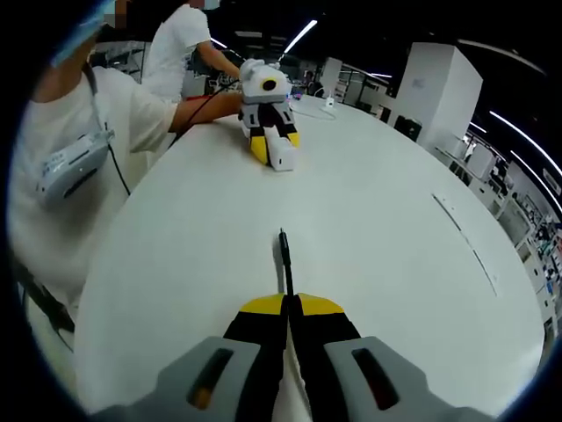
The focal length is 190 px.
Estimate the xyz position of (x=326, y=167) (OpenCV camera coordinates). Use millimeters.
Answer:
(59, -81, 311)

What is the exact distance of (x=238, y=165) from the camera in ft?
0.843

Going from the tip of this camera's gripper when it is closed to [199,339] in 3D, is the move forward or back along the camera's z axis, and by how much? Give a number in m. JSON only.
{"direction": "back", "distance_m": 0.037}

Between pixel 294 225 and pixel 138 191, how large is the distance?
7.99 inches

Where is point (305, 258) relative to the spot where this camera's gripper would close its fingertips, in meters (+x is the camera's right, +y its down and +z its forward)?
(0.000, -0.016, 0.033)

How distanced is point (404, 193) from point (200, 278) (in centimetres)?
35.7

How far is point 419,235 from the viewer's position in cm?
22.4

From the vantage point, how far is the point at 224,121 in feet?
1.369

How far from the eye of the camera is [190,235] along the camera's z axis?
152 mm

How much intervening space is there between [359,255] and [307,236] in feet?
0.185

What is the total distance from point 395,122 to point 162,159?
3261 millimetres

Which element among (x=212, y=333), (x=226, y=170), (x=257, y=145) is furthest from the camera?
(x=257, y=145)

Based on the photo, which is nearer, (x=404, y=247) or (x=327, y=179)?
(x=404, y=247)

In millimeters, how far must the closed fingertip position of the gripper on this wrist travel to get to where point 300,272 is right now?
23

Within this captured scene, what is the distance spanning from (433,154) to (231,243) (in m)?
3.256

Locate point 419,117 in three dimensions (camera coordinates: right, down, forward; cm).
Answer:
(201.0, -153.2, 212.0)

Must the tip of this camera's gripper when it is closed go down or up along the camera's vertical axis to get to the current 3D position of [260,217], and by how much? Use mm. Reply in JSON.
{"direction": "up", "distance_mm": 52}

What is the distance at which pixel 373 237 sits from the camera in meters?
0.200

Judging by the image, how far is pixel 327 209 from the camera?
22.2 centimetres

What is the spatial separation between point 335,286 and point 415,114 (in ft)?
10.754

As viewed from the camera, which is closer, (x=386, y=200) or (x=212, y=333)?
(x=212, y=333)

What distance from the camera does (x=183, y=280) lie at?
0.119 m

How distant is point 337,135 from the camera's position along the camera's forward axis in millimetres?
500

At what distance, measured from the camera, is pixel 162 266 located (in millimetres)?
121

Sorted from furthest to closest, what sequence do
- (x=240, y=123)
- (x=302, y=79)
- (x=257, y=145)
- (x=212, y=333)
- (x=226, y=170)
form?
(x=302, y=79)
(x=240, y=123)
(x=257, y=145)
(x=226, y=170)
(x=212, y=333)

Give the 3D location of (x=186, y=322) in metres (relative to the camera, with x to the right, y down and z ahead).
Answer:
(-0.072, 0.074, 0.096)
